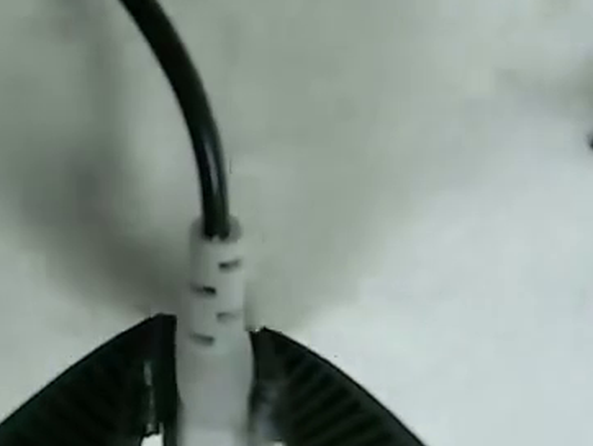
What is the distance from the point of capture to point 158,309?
12.4 centimetres

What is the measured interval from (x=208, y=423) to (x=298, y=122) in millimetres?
48

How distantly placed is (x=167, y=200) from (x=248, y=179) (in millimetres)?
13

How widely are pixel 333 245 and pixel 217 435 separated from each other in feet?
0.116

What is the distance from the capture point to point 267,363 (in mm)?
117

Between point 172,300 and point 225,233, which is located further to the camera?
point 172,300

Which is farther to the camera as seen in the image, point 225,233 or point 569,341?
point 569,341

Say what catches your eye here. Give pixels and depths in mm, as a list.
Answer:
- plug (212,287): 104 mm

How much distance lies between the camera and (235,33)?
10.6 cm

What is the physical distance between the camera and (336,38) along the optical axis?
0.107 metres

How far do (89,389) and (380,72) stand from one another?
6.3 centimetres

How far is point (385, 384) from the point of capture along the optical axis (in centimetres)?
13.2

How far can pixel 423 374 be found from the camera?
0.433 feet

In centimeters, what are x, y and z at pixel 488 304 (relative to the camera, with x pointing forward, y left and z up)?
(12.6, -3.2, -1.4)

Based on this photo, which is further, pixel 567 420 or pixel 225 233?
pixel 567 420

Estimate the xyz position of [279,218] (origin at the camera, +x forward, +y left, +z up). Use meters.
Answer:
(0.118, 0.003, 0.001)

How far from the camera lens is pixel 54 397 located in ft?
0.343

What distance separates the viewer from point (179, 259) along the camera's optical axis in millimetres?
121
